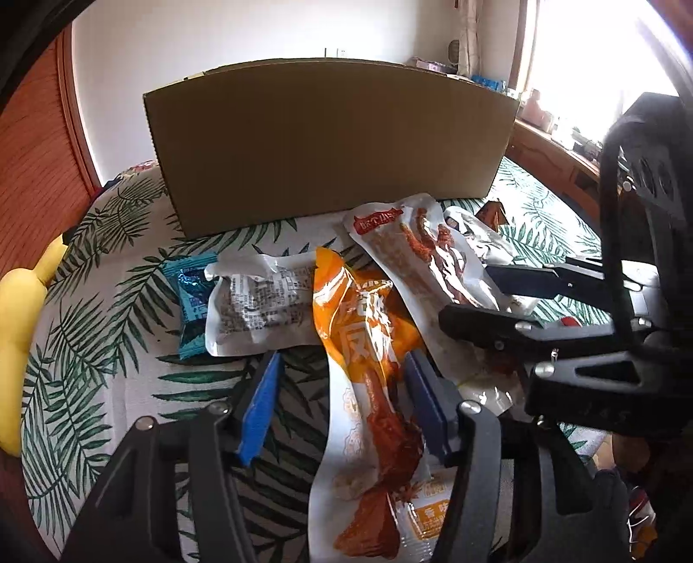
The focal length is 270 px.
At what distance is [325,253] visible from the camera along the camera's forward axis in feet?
0.487

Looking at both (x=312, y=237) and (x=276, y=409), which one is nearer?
(x=276, y=409)

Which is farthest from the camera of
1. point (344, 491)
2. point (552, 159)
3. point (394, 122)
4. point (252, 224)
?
point (552, 159)

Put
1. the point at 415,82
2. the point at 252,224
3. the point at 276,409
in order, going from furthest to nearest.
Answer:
the point at 252,224 > the point at 415,82 > the point at 276,409

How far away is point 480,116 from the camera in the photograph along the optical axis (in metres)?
0.170

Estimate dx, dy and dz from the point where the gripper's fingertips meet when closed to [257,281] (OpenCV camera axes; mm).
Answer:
(-46, -38, 8)

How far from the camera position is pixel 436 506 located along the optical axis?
0.250 feet

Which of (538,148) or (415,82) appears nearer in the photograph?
(415,82)

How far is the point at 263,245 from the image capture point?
0.183m

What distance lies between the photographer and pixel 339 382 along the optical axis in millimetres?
106

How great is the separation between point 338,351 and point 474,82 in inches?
83.26

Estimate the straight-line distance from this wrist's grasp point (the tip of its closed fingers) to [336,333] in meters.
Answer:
0.017

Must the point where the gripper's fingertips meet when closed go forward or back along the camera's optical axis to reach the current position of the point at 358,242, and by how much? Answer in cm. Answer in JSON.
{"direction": "forward", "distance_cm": 4.5}

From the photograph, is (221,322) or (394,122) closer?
(221,322)

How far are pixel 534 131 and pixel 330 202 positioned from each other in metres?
1.370

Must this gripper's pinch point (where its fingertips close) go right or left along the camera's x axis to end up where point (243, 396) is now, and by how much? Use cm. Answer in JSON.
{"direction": "left", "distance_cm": 3.5}

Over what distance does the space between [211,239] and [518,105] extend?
0.298 meters

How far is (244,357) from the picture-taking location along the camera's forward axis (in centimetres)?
12.8

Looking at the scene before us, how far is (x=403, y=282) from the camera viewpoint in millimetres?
146

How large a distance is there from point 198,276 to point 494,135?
0.266m

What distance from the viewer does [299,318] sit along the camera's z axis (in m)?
0.131

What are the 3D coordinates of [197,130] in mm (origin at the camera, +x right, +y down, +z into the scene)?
(-89, -95, 122)

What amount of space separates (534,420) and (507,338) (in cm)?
3.8

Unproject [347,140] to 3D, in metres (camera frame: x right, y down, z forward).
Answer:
(0.002, -0.101, 0.164)

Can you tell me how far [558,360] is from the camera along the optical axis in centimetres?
7.4

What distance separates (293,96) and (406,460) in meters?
0.194

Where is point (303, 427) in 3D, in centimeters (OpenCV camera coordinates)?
(-1.9, 6.3, 10.8)
